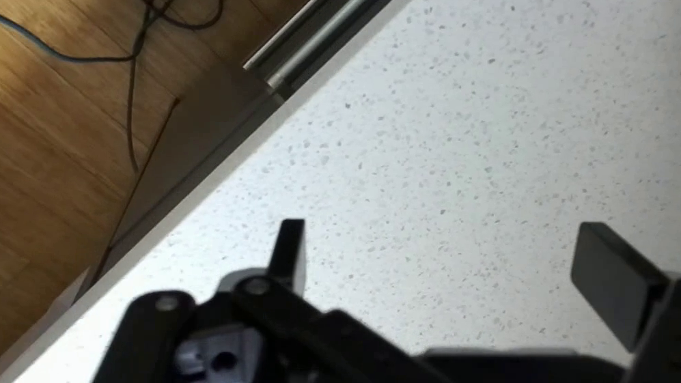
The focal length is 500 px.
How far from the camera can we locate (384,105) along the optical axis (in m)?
0.29

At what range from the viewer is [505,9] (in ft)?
0.95

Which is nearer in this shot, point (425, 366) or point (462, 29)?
point (425, 366)

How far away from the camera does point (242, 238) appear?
30.8 cm

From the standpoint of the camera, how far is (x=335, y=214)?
0.32 m

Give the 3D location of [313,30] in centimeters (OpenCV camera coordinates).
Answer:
(-2.0, -12.0, 37.2)

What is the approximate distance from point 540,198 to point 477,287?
0.252ft

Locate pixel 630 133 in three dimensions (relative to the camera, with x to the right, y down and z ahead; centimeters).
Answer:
(19.7, -4.0, 33.9)

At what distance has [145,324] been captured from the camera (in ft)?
0.33

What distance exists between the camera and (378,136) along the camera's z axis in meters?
0.30

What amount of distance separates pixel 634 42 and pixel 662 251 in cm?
17.0

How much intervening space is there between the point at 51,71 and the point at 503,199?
1083mm

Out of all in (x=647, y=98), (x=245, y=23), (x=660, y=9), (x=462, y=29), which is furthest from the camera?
(x=245, y=23)

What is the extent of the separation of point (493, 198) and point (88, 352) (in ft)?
0.91

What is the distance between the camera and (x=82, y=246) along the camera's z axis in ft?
4.07

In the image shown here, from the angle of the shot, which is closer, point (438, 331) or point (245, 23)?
point (438, 331)

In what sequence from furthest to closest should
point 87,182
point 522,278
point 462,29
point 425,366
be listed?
point 87,182, point 522,278, point 462,29, point 425,366

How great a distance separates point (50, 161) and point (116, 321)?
1008 millimetres

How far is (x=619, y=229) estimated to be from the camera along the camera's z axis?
0.37 metres

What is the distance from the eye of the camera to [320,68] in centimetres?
29.5

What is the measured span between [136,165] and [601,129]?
1086 millimetres

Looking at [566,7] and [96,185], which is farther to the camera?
[96,185]

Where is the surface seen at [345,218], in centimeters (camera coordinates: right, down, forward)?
(0.3, 1.7, 31.7)
